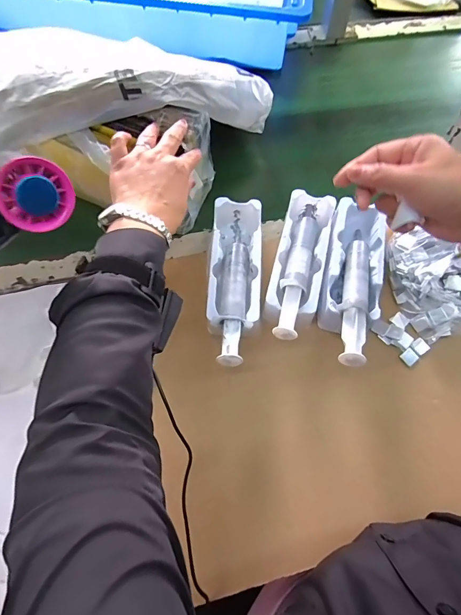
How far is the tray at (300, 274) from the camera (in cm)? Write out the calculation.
Edges: (312, 196), (283, 339)
True size ≈ 19.7 cm
Apparent size = sqrt((312 - 283)^2 + (339 - 196)^2) = 146 px
Focal length ≈ 350 px
Distance from the camera = focal length * true size / apparent size = 350 * 19.7 / 146 = 47.2 cm
